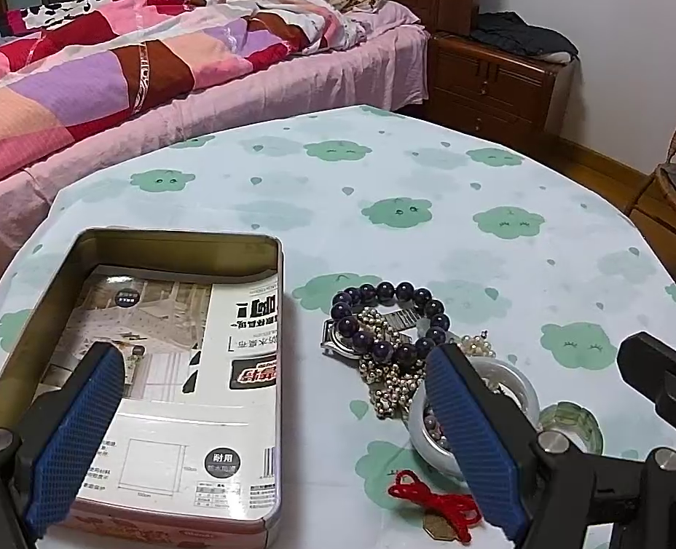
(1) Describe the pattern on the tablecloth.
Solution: The tablecloth is printed with cloud shapes, some of them with little faces, and small drops.
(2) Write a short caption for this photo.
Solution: Jewellery and an open tin on a bedroom table
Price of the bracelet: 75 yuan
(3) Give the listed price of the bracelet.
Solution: The bracelet is listed at 75 yuan.
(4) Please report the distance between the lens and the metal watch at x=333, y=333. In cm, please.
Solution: Estimated at 28.8cm.
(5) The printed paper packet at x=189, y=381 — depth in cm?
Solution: About 25.8cm.
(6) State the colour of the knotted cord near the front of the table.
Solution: The knotted cord is red.
